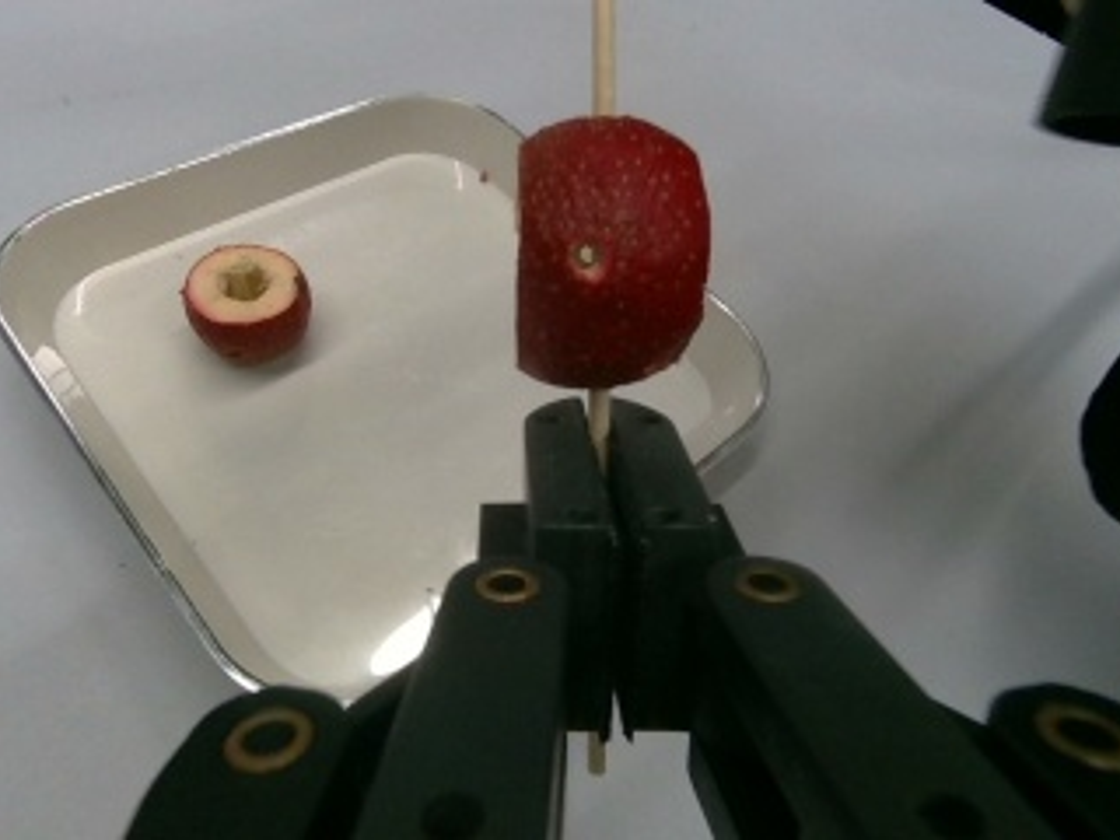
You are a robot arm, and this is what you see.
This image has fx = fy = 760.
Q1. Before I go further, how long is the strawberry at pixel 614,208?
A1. 3 cm.

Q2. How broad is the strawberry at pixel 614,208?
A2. 2 cm.

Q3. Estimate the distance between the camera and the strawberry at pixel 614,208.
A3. 8 cm.

